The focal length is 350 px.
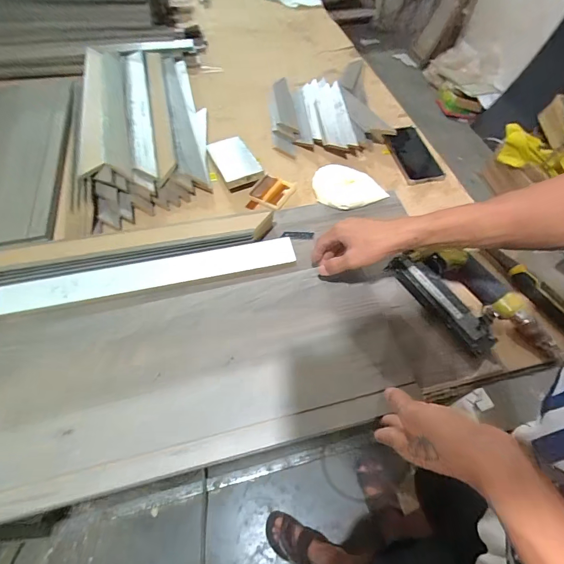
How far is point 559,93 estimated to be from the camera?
1.673 m

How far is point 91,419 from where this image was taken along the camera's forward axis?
1.364ft

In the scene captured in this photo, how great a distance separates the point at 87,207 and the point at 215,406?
0.407 metres

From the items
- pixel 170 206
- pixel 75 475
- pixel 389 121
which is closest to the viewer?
pixel 75 475

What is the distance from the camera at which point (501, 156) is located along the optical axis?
1.682 m

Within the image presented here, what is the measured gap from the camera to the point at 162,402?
0.423 metres

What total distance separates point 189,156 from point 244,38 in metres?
0.577

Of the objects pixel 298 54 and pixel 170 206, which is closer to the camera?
pixel 170 206

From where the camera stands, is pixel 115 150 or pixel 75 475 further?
pixel 115 150

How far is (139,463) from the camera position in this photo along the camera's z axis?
0.383 metres

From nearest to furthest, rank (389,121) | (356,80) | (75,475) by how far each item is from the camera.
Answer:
(75,475)
(389,121)
(356,80)

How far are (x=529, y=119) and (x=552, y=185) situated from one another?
183.7cm

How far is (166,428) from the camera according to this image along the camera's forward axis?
0.405m

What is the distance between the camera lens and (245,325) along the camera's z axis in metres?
0.490

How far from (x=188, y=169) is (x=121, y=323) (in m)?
0.334

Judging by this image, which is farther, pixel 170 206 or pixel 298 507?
pixel 298 507

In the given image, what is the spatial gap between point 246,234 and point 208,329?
6.42 inches

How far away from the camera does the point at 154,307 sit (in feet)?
1.664

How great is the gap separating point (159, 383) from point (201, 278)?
0.564 feet

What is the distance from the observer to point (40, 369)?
0.455 metres

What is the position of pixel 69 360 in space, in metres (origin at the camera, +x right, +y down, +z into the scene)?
(-0.283, 0.104, 0.460)

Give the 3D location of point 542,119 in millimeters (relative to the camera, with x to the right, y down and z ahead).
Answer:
(1287, -803, 1710)

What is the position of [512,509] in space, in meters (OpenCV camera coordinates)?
(0.158, 0.156, 0.237)
